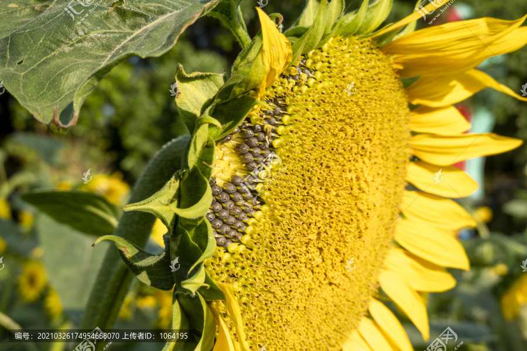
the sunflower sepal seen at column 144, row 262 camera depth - 0.31 m
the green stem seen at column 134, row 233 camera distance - 0.37 m
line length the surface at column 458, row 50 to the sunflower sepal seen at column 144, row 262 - 0.25 m
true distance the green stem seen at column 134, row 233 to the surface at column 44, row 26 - 0.14 m
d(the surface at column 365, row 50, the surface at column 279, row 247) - 0.14 m
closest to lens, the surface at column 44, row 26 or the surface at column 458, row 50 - the surface at column 44, row 26
